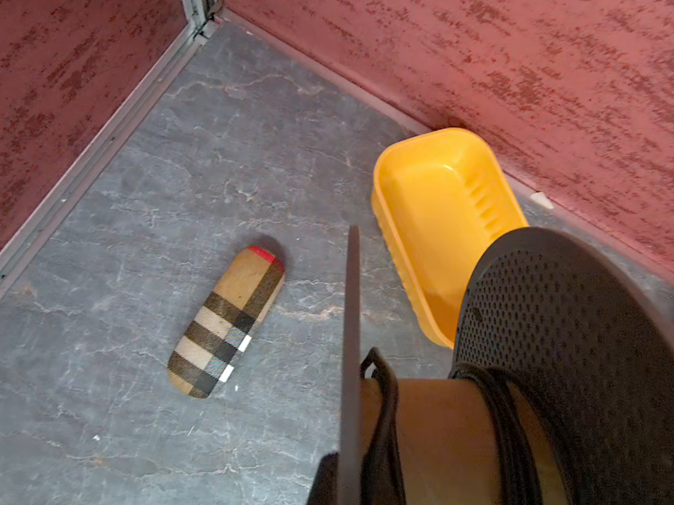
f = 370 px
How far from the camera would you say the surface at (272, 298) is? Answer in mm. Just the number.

409

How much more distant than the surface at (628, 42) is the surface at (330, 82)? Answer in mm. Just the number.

194

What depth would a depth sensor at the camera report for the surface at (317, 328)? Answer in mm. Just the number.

434

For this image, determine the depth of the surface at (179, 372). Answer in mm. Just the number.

369

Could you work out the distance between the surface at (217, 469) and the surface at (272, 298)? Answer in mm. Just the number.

172

